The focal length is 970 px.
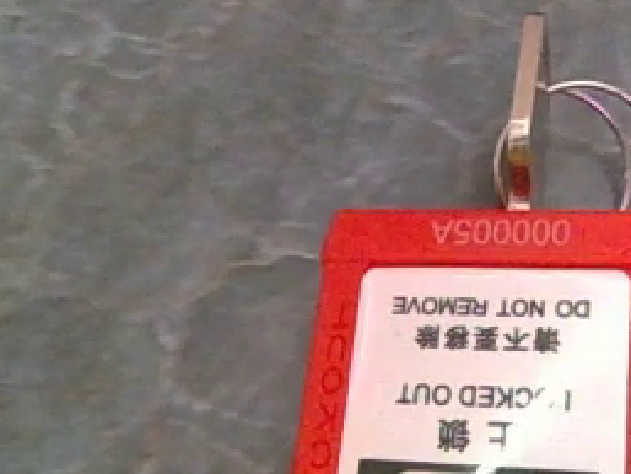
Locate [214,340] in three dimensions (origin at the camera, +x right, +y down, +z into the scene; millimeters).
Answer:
(-11, 12, 119)

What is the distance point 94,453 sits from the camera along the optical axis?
115 millimetres

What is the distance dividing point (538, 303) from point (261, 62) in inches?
2.26

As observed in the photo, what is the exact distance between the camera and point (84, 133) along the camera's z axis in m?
0.13

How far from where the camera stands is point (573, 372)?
0.286ft

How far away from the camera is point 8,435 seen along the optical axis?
4.59 inches

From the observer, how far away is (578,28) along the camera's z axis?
0.13 metres

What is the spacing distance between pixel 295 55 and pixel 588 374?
0.210 feet

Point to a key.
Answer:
(526, 94)

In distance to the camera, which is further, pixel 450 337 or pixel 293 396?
pixel 293 396

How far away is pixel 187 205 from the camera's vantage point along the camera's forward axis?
12.5 cm

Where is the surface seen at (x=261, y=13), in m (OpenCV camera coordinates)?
(-0.007, -0.030, 0.133)

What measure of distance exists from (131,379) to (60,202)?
2.4 cm

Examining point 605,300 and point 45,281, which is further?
point 45,281

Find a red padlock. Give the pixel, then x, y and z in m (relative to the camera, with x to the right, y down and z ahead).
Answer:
(497, 443), at (0.017, 0.019, 0.087)

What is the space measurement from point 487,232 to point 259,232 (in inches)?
1.44

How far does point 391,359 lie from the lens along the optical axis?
0.307ft

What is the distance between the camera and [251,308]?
0.393 feet
